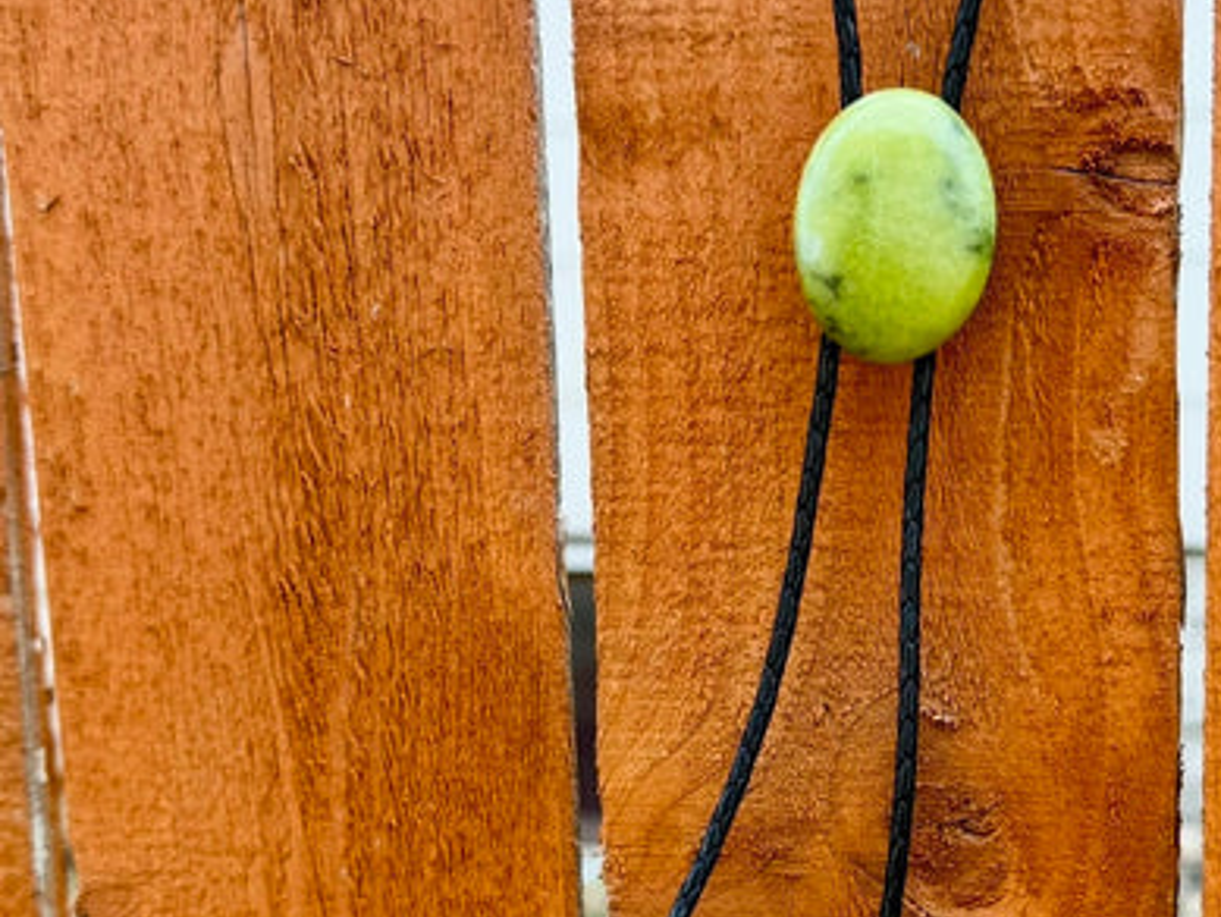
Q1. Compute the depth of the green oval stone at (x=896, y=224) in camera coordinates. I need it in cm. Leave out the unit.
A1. 47.9

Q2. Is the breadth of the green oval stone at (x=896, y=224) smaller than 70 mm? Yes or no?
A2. yes

